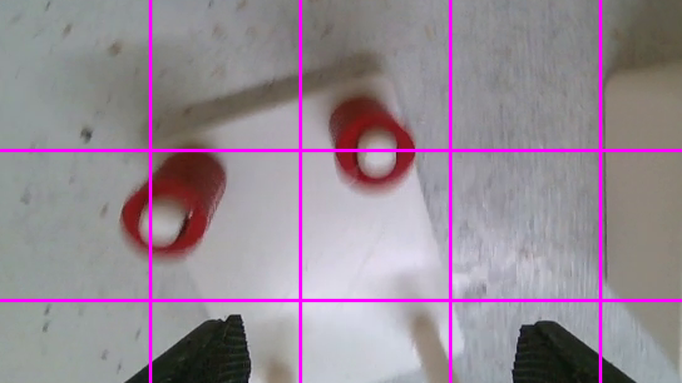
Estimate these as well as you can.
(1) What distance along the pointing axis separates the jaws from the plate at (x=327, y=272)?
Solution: 5.1 inches.
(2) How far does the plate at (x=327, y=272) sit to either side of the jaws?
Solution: Left: 1.2 inches.
